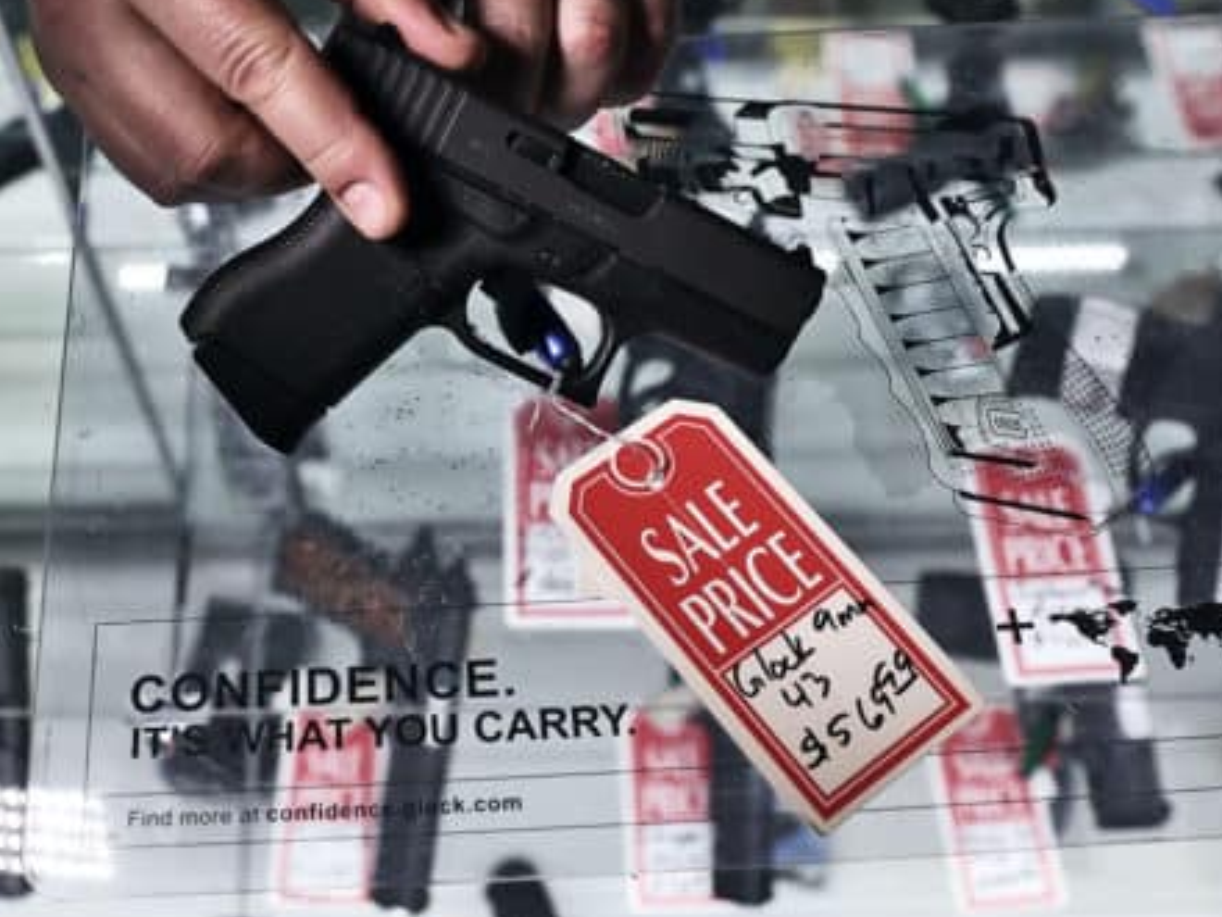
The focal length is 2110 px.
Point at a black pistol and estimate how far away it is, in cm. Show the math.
Position in the image: (467, 245)
Endpoints: (206, 279), (801, 251)
Span in pixels = √((801 − 206)² + (279 − 251)²) = 596 px
Real span ≈ 17.8 cm
Depth = focal length × real span / span in pixels = 2110 × 17.8 / 596 = 63.0 cm
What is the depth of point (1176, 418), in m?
0.692
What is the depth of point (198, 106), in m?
0.627
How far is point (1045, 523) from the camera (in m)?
0.661
